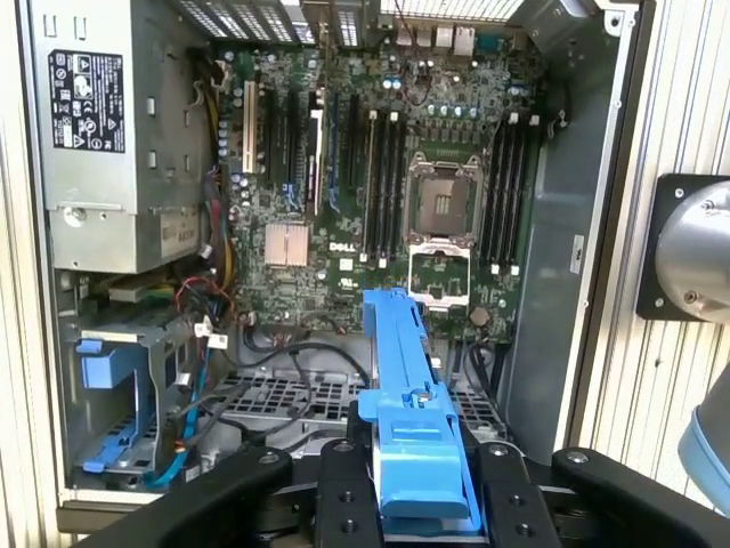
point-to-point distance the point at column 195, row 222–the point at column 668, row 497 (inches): 17
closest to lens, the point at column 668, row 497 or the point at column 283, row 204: point at column 668, row 497
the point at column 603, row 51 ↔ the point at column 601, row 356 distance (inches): 14
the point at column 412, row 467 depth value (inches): 4
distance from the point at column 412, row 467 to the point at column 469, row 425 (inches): 15
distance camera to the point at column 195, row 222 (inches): 18
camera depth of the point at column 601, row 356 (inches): 21
